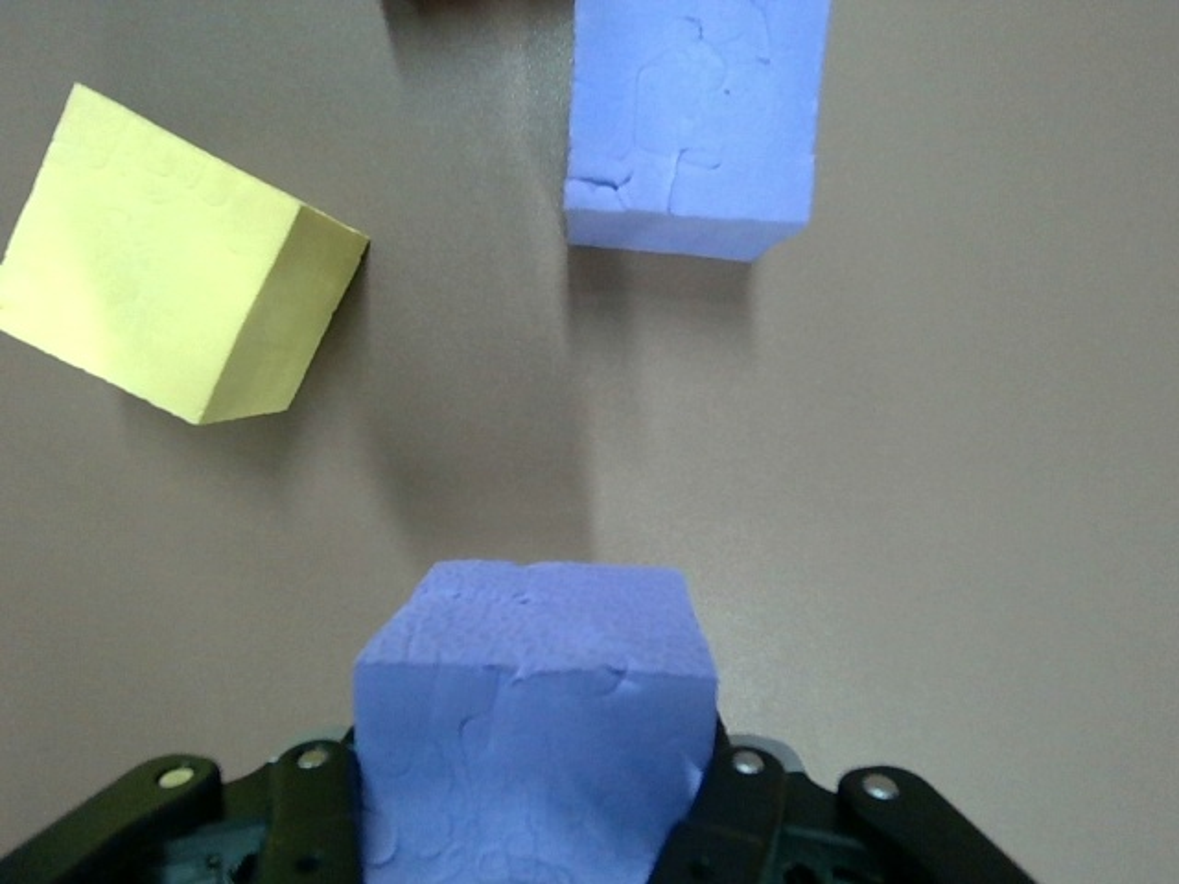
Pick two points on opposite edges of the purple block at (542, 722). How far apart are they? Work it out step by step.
Physical size ≈ 5.6 cm
Edges: (356, 722), (713, 722)
Size in the image = 713 - 356 = 357 px
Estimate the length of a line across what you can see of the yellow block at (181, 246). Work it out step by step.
Physical size ≈ 6.2 cm
Edges: (114, 383), (223, 162)
Size in the image = √((223 - 114)² + (383 - 162)²) = 246 px
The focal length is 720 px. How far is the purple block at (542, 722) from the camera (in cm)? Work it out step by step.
Depth = focal length × physical size / size in the image = 720 × 5.6 / 357 = 11.3 cm
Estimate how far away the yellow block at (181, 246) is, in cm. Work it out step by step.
Depth = focal length × physical size / size in the image = 720 × 6.2 / 246 = 18.1 cm
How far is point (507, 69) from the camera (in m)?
0.229
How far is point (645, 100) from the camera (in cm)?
17.5
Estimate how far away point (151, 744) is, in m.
0.250
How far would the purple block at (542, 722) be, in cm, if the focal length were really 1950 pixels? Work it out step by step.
Depth = focal length × physical size / size in the image = 1950 × 5.6 / 357 = 30.6 cm
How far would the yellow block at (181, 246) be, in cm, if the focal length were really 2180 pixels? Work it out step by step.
Depth = focal length × physical size / size in the image = 2180 × 6.2 / 246 = 54.9 cm
